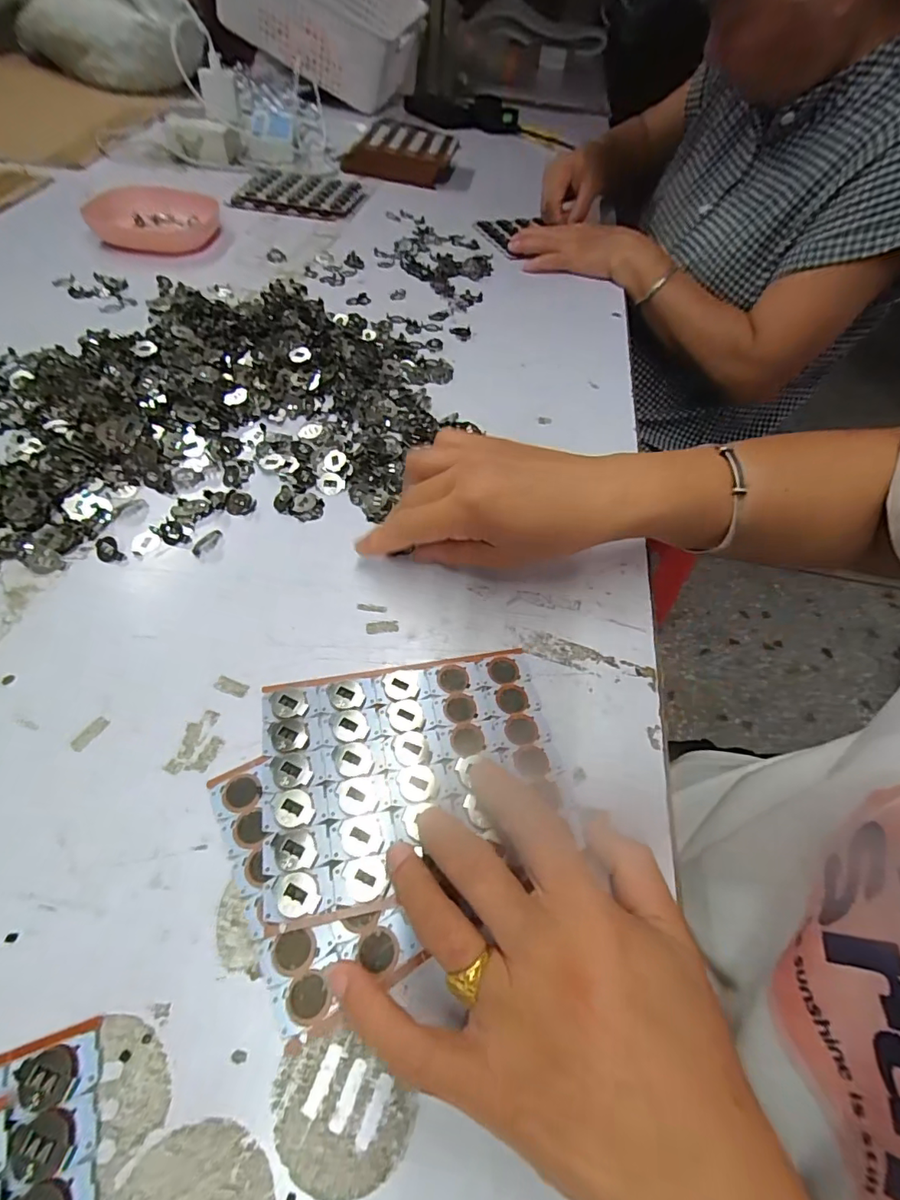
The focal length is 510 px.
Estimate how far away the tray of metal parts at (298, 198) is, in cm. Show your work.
Edges: (240, 187), (362, 202)
Physical span ~ 17.4 cm
Span in pixels = sqrt((362 - 240)**2 + (202 - 187)**2) = 123 px
Distance = focal length * physical span / span in pixels = 510 * 17.4 / 123 = 72.1 cm
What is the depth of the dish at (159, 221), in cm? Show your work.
Edges: (81, 213), (220, 225)
Physical span ~ 16.4 cm
Span in pixels = sqrt((220 - 81)**2 + (225 - 213)**2) = 140 px
Distance = focal length * physical span / span in pixels = 510 * 16.4 / 140 = 59.7 cm
